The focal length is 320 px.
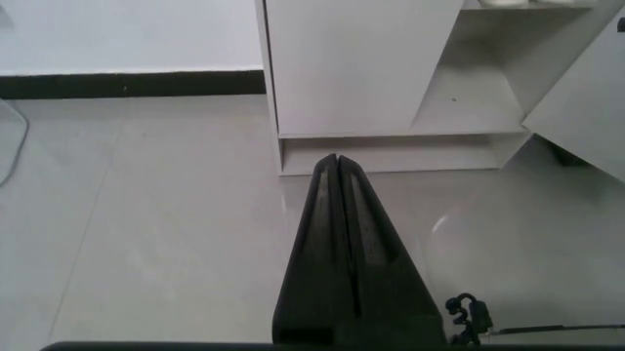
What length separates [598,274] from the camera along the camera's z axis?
65.0 centimetres

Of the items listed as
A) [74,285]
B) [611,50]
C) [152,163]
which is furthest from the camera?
[152,163]

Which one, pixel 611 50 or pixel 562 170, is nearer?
pixel 611 50

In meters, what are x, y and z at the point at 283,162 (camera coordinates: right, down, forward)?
(-0.058, -0.044, 0.729)

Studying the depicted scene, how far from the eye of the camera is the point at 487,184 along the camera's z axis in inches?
29.67

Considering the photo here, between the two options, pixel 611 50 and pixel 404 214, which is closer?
pixel 611 50

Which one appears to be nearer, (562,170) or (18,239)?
(18,239)

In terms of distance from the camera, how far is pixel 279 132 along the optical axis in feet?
1.981

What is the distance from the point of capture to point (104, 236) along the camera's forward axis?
66.2cm

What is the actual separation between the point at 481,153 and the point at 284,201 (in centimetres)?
49.1

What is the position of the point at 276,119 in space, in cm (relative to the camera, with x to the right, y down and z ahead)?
(-5.8, -11.1, 57.1)

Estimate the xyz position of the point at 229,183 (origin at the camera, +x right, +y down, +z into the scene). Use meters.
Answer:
(-0.181, 0.005, 0.734)

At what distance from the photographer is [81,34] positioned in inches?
28.37

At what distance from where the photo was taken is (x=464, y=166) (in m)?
0.759

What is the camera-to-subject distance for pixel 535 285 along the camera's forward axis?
2.084ft

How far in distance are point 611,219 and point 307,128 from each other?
0.726m

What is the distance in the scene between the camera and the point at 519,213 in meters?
0.718

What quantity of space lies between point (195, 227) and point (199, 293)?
0.139 meters

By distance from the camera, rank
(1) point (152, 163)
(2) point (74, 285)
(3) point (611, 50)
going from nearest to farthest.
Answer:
1. (3) point (611, 50)
2. (2) point (74, 285)
3. (1) point (152, 163)

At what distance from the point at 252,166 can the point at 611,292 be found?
2.617 feet

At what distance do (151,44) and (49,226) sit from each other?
0.462 meters

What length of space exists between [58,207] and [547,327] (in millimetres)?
1025

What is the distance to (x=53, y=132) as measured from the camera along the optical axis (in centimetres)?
79.4
